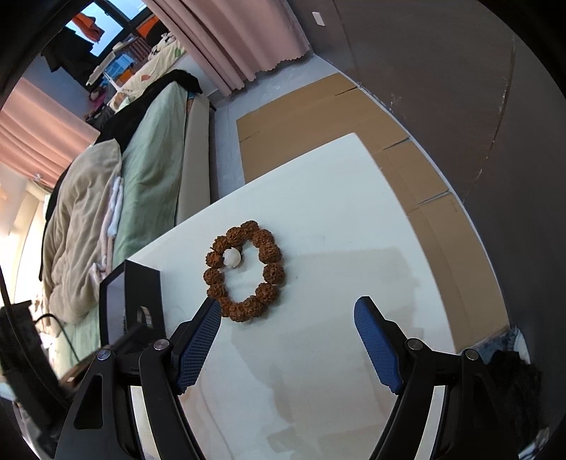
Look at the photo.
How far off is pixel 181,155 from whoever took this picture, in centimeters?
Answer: 69.7 centimeters.
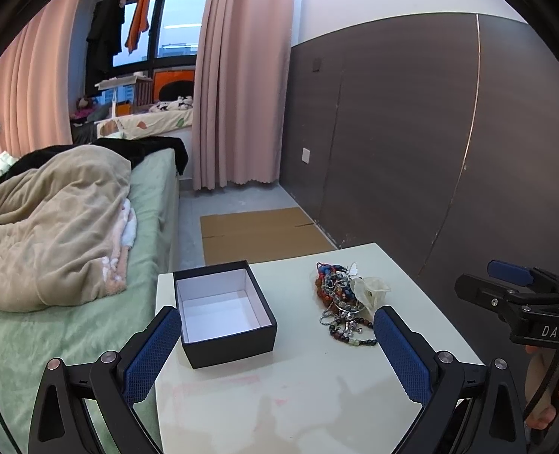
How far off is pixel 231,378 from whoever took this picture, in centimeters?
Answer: 21.7 centimeters.
